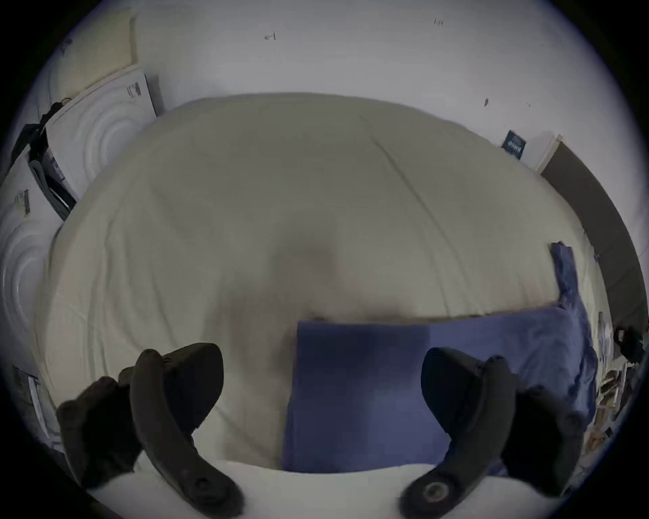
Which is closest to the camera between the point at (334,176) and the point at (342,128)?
The point at (334,176), it seems.
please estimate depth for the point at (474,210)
The point at (474,210) sits about 20.7 centimeters away.
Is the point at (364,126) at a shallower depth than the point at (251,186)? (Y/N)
N
